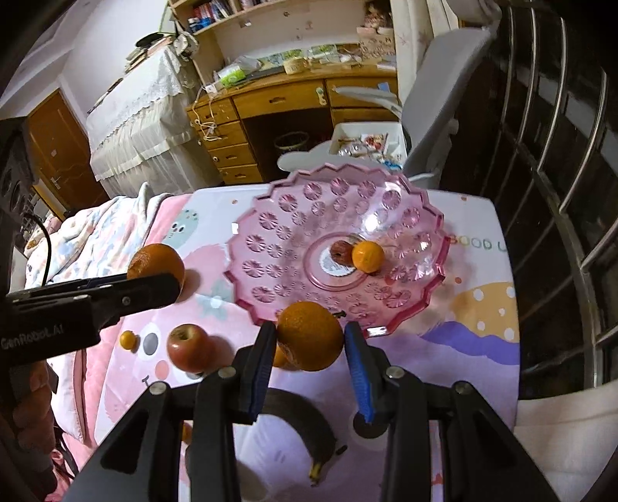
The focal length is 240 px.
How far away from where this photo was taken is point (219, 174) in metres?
1.516

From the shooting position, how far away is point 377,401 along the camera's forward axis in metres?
0.068

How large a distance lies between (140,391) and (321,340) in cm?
36.8

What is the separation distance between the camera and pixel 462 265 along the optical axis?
28.2cm

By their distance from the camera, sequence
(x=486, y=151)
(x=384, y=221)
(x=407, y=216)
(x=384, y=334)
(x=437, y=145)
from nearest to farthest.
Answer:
(x=384, y=334)
(x=407, y=216)
(x=384, y=221)
(x=437, y=145)
(x=486, y=151)

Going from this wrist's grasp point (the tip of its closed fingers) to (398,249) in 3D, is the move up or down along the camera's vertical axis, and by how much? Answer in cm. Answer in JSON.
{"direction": "up", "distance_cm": 5.8}

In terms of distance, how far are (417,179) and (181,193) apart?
1.612 m

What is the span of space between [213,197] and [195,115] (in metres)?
0.991

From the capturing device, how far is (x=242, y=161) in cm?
130.6

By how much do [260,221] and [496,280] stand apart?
35.4 centimetres

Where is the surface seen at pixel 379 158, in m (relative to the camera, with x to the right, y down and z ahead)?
(0.228, -0.353, 0.702)

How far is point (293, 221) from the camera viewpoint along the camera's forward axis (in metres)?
0.354

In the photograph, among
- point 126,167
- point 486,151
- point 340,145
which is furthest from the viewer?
point 126,167

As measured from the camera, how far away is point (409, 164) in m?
0.444

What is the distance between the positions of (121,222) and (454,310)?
1198 mm

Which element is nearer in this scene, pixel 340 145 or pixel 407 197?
pixel 407 197

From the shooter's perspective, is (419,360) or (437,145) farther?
(437,145)

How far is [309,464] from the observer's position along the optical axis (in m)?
0.193

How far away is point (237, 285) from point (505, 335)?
0.342 meters

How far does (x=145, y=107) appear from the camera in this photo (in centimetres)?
99.1

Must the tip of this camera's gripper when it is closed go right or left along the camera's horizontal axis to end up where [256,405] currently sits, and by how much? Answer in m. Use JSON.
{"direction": "left", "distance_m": 0.020}

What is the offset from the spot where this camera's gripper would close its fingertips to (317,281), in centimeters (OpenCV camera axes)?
(0.8, -1.5, 18.9)

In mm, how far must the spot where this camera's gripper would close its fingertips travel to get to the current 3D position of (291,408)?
143

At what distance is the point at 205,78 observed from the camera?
1.040 m

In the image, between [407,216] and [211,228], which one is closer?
[407,216]

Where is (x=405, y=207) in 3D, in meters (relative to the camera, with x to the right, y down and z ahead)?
(0.130, -0.080, 0.299)

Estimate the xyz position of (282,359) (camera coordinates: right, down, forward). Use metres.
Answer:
(-0.030, 0.104, 0.245)
